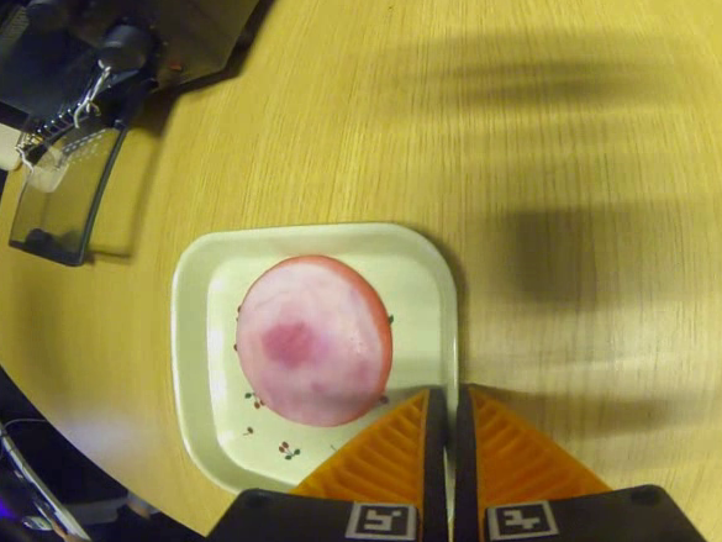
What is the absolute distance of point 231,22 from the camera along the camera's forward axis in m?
0.21

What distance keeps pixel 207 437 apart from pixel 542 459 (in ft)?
0.60

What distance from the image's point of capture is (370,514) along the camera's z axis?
0.233 ft

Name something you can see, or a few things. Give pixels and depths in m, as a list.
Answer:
- pale square plate [227,357]: 0.206 m
- wooden table [634,148]: 0.121 m

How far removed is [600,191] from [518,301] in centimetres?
5.8

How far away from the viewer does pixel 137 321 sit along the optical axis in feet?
0.85

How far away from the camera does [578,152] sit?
0.436 ft

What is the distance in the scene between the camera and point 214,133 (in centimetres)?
23.8

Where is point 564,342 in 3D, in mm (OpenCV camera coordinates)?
(74, 32, 134)

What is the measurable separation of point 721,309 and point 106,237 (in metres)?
0.40

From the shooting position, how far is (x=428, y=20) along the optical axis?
0.558ft

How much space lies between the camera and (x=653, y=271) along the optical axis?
0.387 ft

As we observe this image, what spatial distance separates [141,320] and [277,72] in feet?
0.69

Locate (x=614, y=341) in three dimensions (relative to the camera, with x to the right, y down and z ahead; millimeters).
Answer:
(90, 32, 125)

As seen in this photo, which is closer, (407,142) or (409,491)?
(409,491)

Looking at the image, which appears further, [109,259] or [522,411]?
[109,259]

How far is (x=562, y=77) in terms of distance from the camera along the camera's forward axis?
13.6cm

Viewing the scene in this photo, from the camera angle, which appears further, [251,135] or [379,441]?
[251,135]
